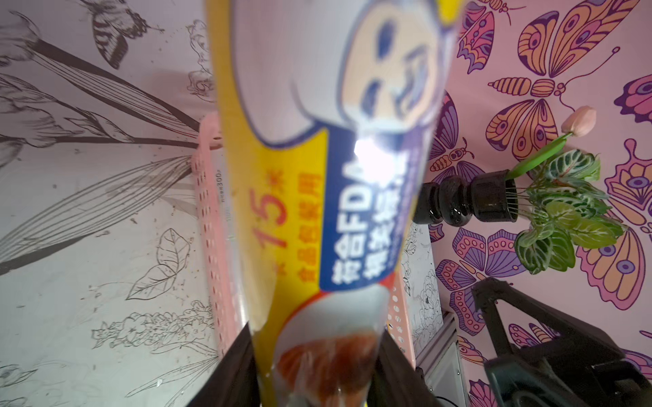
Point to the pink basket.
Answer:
[208,211]

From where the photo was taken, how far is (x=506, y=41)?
1.550 feet

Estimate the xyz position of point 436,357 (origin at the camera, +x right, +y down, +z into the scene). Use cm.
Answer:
(27.8, 34.3, 52.9)

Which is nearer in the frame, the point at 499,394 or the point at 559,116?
the point at 499,394

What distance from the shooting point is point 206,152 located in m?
0.181

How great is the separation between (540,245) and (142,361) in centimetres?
50.3

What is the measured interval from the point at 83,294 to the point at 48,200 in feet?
0.246

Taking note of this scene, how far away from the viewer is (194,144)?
0.248 m

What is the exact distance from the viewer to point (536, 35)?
17.43 inches

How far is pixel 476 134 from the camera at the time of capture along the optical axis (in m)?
0.531

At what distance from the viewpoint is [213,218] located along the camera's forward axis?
21.1 cm

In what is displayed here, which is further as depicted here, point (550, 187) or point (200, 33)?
point (550, 187)

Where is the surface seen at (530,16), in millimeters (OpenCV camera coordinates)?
(420, -337, 446)

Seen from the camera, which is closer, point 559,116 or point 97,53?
point 97,53

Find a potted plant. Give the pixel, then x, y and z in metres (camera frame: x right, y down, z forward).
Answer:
(529, 204), at (0.372, 0.007, 0.398)

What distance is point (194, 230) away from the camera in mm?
240

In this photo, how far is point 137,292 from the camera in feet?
0.679

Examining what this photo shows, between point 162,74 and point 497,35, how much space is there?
2.066ft

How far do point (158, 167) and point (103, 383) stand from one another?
0.584 ft
